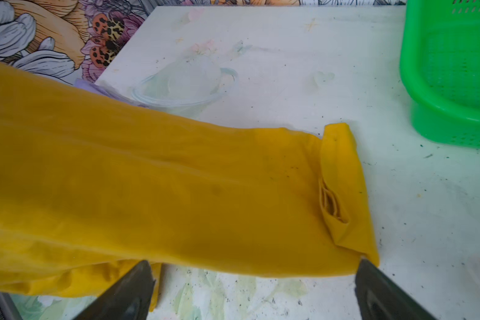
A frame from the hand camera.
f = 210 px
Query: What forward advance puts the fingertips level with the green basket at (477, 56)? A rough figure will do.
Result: ~24 cm.
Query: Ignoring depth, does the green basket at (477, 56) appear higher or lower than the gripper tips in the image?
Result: Higher.
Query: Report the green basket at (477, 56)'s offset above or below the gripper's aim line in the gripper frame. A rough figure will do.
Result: 7 cm up.
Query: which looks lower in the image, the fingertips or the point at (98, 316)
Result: The point at (98, 316).
